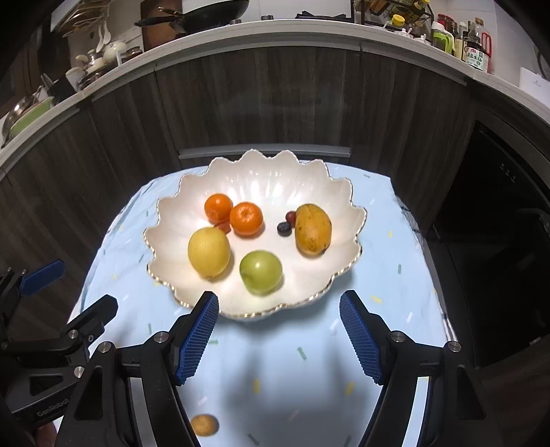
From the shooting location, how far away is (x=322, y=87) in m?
0.475

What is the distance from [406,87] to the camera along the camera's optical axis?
1.355 ft

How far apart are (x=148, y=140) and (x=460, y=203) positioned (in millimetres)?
1091

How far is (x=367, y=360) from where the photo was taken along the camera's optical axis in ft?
0.226

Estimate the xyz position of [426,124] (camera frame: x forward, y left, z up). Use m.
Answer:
(0.471, -0.447, 0.305)

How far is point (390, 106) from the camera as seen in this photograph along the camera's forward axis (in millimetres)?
469

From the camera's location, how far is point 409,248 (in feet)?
0.869

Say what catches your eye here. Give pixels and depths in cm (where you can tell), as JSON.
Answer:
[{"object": "white scalloped bowl", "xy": [193, 192], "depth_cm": 32.5}, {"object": "small brown fruit", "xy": [204, 424]}, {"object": "dark appliance", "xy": [501, 213]}]

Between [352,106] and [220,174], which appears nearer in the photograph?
[220,174]

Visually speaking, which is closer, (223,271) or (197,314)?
(197,314)

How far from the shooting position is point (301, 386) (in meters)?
0.168

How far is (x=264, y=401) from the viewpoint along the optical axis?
0.158m

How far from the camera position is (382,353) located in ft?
0.202

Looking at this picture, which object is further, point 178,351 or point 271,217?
point 271,217

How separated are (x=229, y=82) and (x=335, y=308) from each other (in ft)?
1.923

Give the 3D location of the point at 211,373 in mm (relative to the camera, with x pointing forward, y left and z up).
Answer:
(180, 70, -158)

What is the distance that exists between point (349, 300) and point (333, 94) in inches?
21.93

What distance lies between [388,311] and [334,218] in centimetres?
14.3
